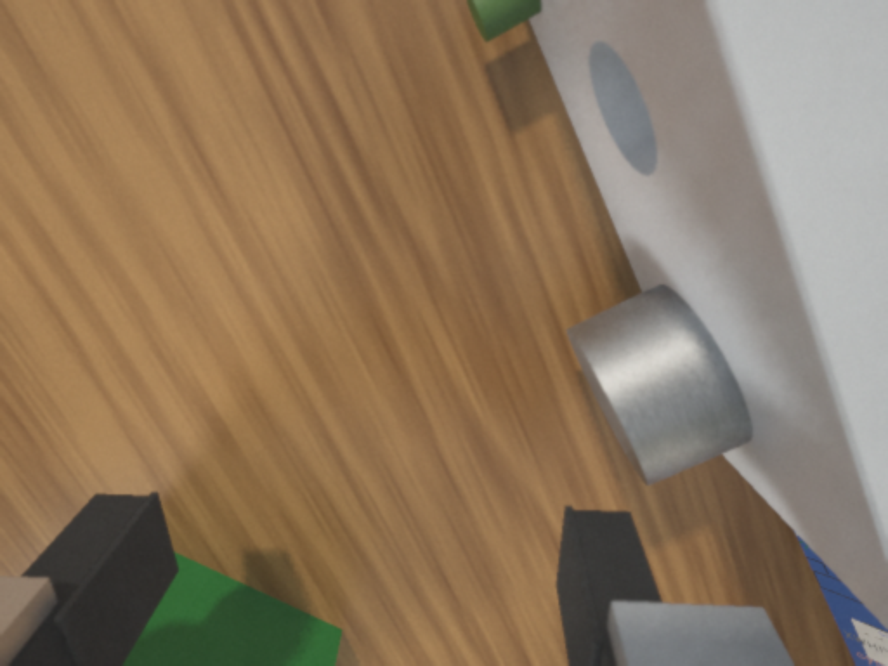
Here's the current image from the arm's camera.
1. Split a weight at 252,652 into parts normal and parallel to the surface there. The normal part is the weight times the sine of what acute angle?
0°.
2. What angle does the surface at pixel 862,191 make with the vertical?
90°.
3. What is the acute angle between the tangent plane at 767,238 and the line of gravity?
0°.
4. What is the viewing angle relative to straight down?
18°.
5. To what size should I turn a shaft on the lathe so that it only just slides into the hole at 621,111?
2.0 centimeters.
